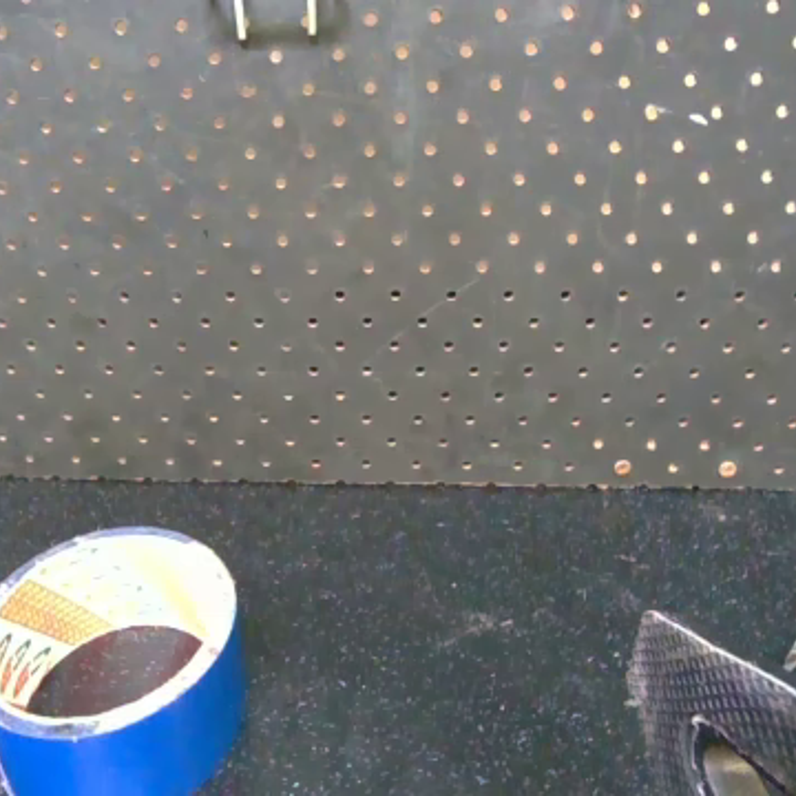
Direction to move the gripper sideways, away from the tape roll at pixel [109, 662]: right.
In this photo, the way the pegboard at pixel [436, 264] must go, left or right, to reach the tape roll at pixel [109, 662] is left.
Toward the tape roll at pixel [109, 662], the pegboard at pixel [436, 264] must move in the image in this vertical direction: down.
